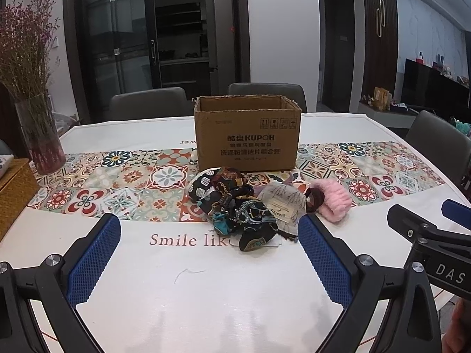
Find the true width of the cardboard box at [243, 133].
I'd say 23 centimeters.
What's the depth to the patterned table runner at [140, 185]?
The depth is 48 centimeters.
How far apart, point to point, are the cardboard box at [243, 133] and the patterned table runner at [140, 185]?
Best guess: 26 centimeters.
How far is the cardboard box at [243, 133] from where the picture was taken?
About 45 centimeters.
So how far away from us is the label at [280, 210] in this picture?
35 centimeters, roughly.
